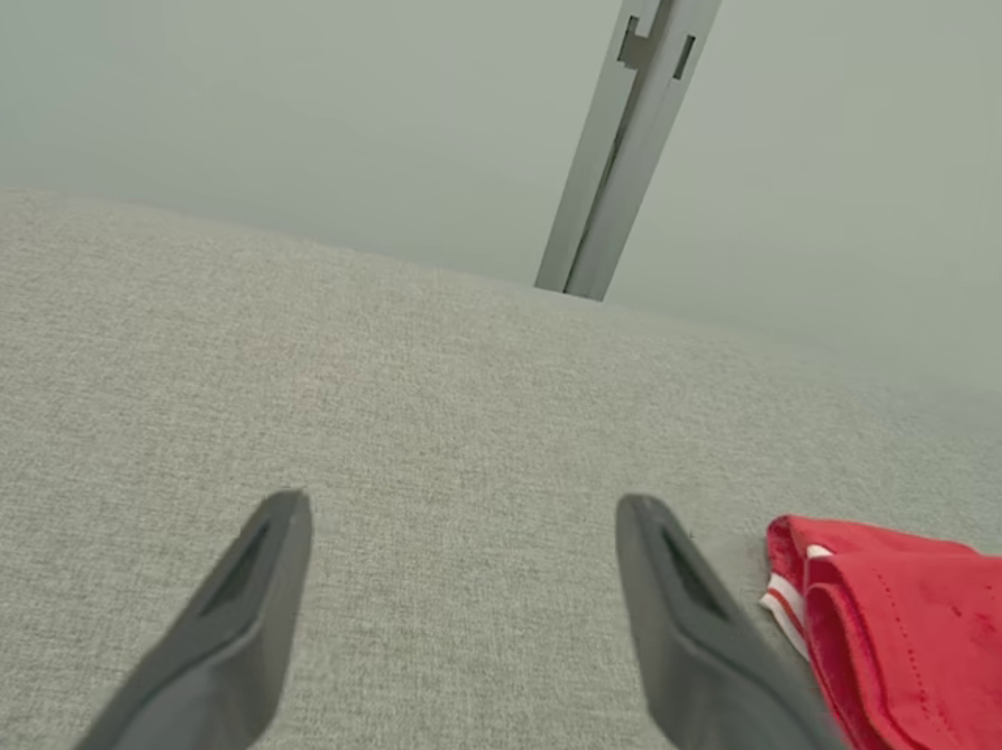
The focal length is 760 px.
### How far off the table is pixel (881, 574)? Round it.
4 cm

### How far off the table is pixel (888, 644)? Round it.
3 cm

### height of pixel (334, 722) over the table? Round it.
0 cm

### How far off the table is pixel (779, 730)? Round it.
12 cm

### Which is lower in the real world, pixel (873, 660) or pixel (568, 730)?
Pixel (568, 730)

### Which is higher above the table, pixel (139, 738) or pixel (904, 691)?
Pixel (139, 738)

